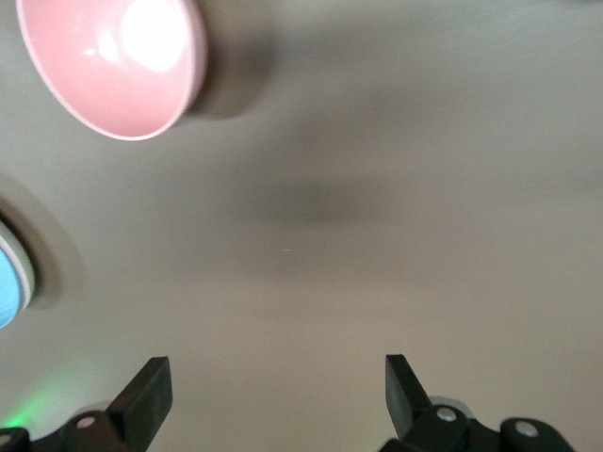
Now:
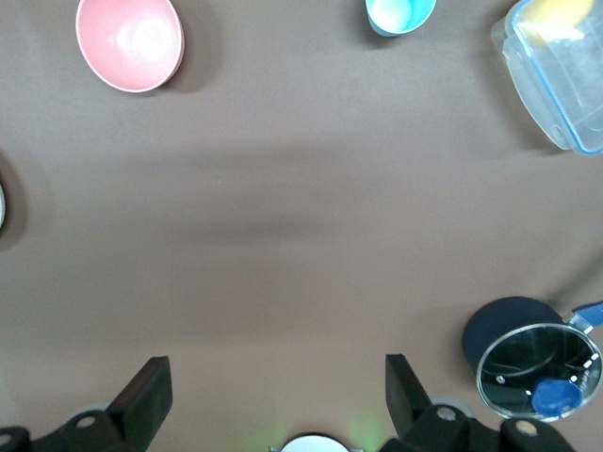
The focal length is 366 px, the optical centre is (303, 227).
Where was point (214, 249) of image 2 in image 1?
[285, 330]
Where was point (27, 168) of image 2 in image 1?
[46, 223]
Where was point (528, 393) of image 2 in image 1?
out of view
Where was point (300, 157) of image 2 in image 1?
[418, 218]
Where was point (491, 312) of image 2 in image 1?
out of view
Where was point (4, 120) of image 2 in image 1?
[6, 167]
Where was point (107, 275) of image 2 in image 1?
[160, 343]
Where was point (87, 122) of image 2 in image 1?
[97, 168]
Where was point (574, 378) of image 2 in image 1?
out of view
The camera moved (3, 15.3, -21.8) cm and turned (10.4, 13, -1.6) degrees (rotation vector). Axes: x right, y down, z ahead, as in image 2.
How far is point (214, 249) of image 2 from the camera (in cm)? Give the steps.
Same point in image 1: (285, 330)
Lens distortion: small
Corrected for the turn = (285, 330) rotated by (-10.4, -13, 1.6) degrees = (190, 411)
Shift in y = 411 - 249 = 162 px
Pixels from centre = 411 - 227 = 184 px
Depth = (focal length · move down - pixels from centre · move ahead) / shift = (366 · 15.3 - 184 · (-21.8)) / 162 = (5599.8 - (-4011.2)) / 162 = 9611 / 162 = 59.3 cm
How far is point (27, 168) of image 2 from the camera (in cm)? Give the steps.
Same point in image 1: (46, 223)
Lens distortion: small
Corrected for the turn = (46, 223) rotated by (-10.4, -13, 1.6) degrees = (-111, 287)
Shift in x = -111 - 27 = -138 px
Pixels from centre = -111 - 303 = -414 px
Depth = (focal length · move right - pixels from centre · move ahead) / shift = (366 · 3 - (-414) · (-21.8)) / (-138) = (1098 - 9025.2) / (-138) = -7927.2 / (-138) = 57.4 cm
